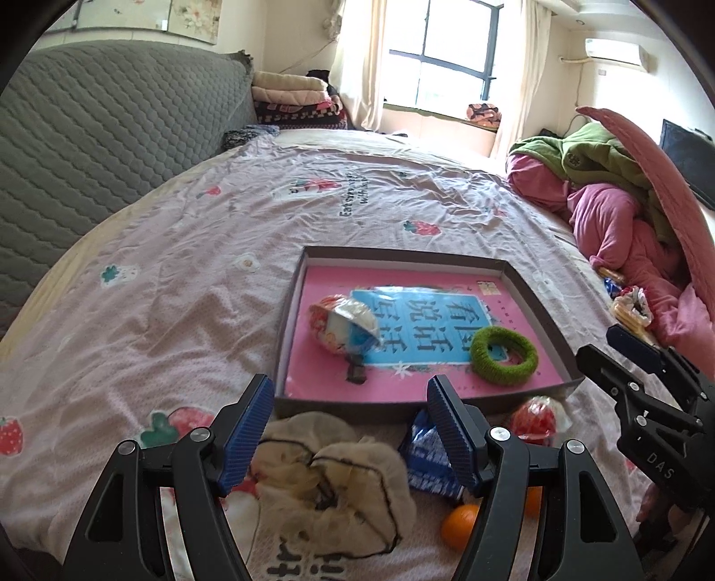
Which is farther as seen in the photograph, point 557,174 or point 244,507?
point 557,174

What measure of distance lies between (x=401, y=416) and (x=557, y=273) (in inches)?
18.12

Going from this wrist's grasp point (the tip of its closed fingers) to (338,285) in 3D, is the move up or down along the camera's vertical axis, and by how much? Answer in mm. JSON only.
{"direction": "up", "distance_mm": 60}

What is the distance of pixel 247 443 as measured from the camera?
8.0cm

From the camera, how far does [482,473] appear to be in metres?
0.060

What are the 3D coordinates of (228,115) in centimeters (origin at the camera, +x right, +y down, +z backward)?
(-62.1, -95.2, -102.8)

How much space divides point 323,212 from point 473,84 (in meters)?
3.595

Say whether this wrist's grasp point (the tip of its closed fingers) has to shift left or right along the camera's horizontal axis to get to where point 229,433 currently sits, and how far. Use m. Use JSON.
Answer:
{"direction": "left", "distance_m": 0.038}

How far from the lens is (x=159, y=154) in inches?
24.58

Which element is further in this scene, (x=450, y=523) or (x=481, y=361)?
(x=481, y=361)

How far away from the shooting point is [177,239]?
0.385 metres

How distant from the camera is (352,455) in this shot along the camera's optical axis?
0.146 meters

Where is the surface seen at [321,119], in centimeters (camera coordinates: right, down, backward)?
(-21.8, -126.7, -154.7)

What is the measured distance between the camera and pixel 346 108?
2.028 meters

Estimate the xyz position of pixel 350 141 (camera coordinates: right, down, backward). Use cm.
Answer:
(-1.5, -78.7, -114.8)

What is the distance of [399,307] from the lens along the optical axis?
31.7 centimetres

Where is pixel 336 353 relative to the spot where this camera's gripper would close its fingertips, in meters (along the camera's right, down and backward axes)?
(-0.015, 0.009, -0.127)

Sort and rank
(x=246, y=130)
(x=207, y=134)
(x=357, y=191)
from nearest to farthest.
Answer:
(x=357, y=191), (x=207, y=134), (x=246, y=130)

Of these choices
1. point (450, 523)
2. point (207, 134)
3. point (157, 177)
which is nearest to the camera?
point (450, 523)

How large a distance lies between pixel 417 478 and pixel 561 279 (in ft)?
1.551

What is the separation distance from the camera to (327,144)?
1060 mm

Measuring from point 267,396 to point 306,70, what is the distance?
9.423 feet

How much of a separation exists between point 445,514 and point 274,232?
42.3 cm

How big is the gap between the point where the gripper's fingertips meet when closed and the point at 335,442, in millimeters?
57

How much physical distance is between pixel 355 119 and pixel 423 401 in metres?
2.601

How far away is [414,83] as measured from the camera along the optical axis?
247.3cm

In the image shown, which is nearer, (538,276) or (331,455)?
(331,455)
